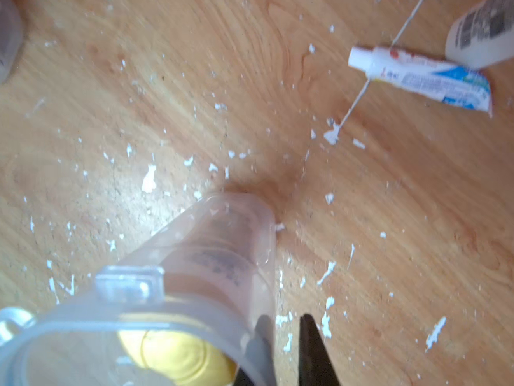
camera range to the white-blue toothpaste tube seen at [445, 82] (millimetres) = 172
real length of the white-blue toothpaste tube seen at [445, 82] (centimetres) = 9
